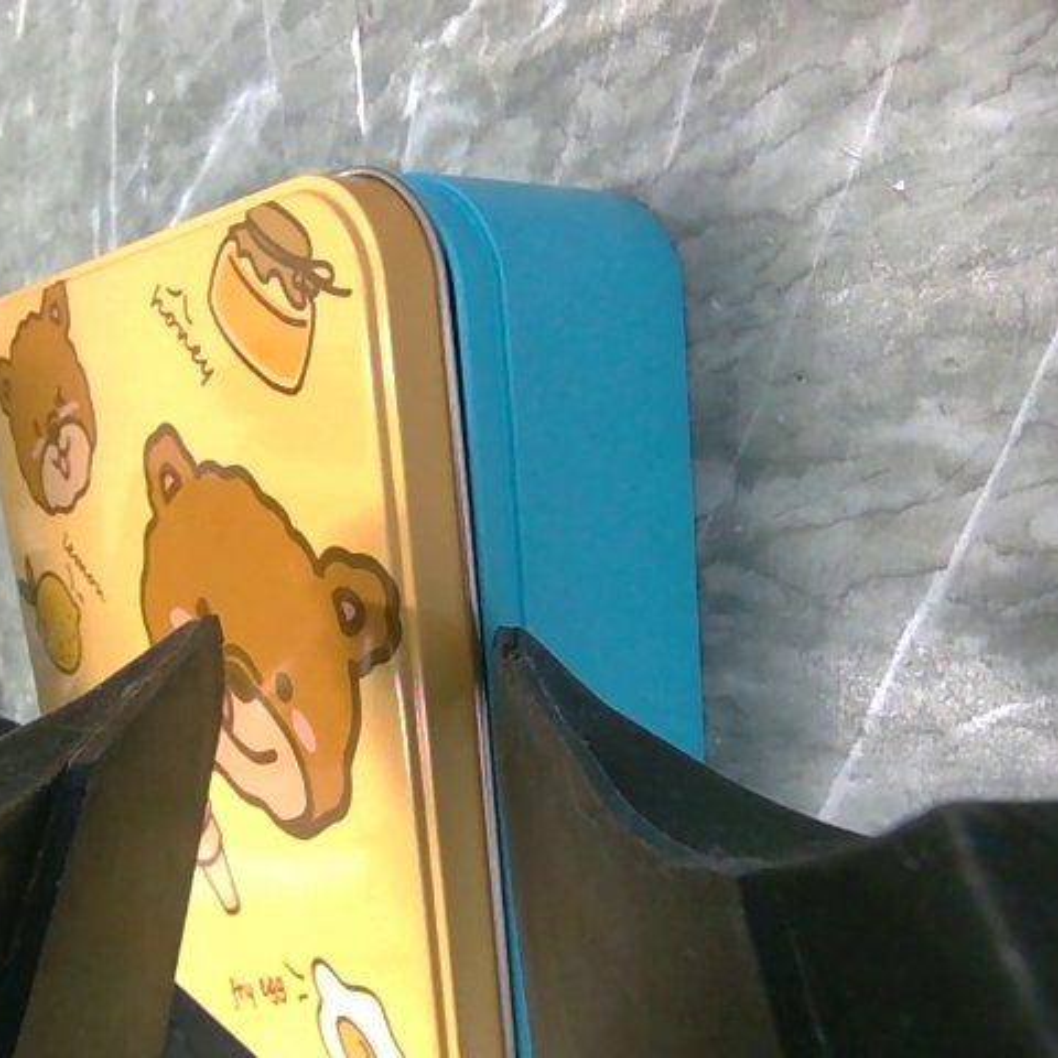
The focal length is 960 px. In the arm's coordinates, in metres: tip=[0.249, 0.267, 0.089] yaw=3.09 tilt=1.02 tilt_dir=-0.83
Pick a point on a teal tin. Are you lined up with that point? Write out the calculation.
Teal tin: at (554, 252)
Spot straight below the gripper: (370, 638)
Gap right in the image ~ 0.006 m
Gap up in the image ~ 0.059 m
Image right, in the arm's axes = (cos(yaw), sin(yaw)) = (cos(3.09), sin(3.09)) = (-0.999, 0.052)
Image up, in the arm's axes = (-sin(yaw), cos(yaw)) = (-0.052, -0.999)
Move = gap right * image right + gap up * image up = 0.006 * (-0.999, 0.052) + 0.059 * (-0.052, -0.999) = (-0.009, -0.059) m
New position = tip + move = (0.249, 0.267) + (-0.009, -0.059) = (0.240, 0.208) m
Length of the move = sqrt((-0.009)**2 + (-0.059)**2) = 0.060 m
Lined up (within 0.02 m)? 0.060 >= 0.02, so no
